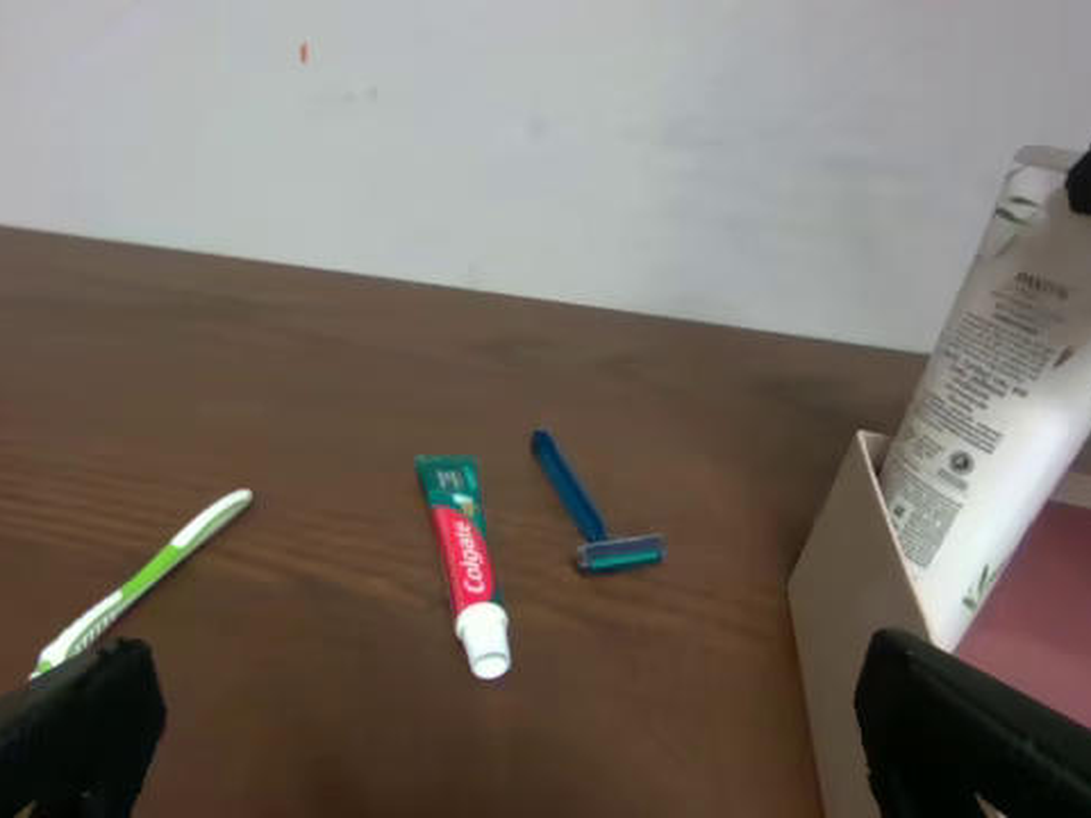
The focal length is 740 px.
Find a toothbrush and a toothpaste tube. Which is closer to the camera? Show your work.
Toothbrush: pixel (221, 512), depth ≈ 34.9 cm
Toothpaste tube: pixel (448, 473), depth ≈ 38.9 cm
Compare the depths: 34.9 < 38.9
Closer: toothbrush
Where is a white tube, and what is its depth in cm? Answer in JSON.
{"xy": [1080, 280], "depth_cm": 21.8}
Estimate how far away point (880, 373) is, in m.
0.572
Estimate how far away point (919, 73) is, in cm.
50.1
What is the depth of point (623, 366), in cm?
53.5
